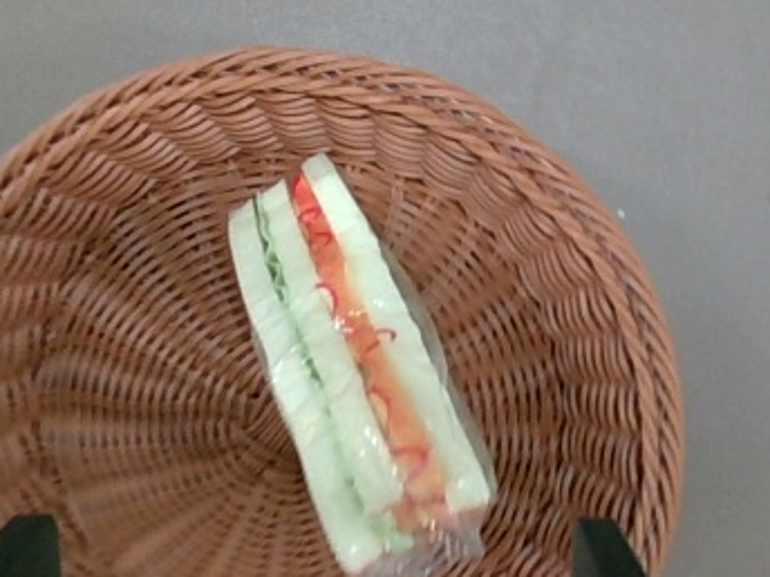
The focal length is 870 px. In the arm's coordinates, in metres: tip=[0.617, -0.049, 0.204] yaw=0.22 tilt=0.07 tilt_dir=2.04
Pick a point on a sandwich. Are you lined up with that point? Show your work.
Sandwich: pixel (361, 363)
Going straight down, the gripper lands at: (349, 396)
Gap right in the picture ~ 0.003 m
Gap up in the picture ~ 0.009 m
Picture right, in the arm's axes = (cos(yaw), sin(yaw)) = (cos(0.22), sin(0.22)) = (0.976, 0.218)
Picture up, in the arm's axes = (-sin(yaw), cos(yaw)) = (-0.218, 0.976)
Move = gap right * picture right + gap up * picture up = 0.003 * (0.976, 0.218) + 0.009 * (-0.218, 0.976) = (0.001, 0.009) m
New position = tip + move = (0.617, -0.049) + (0.001, 0.009) = (0.618, -0.040) m
Length of the move = sqrt(0.001**2 + 0.009**2) = 0.009 m
Lined up (within 0.02 m)? 0.009 < 0.02, so yes
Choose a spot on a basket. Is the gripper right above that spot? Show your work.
Basket: pixel (70, 379)
Going straight down, the gripper lands at: (349, 396)
Gap right in the picture ~ -0.122 m
Gap up in the picture ~ -0.018 m
Picture right, in the arm's axes = (cos(yaw), sin(yaw)) = (cos(0.22), sin(0.22)) = (0.976, 0.218)
Picture up, in the arm's axes = (-sin(yaw), cos(yaw)) = (-0.218, 0.976)
Move = gap right * picture right + gap up * picture up = -0.122 * (0.976, 0.218) + (-0.018) * (-0.218, 0.976) = (-0.115, -0.044) m
New position = tip + move = (0.617, -0.049) + (-0.115, -0.044) = (0.502, -0.093) m
Length of the move = sqrt((-0.115)**2 + (-0.044)**2) = 0.123 m
Lined up (within 0.02 m)? 0.123 >= 0.02, so no
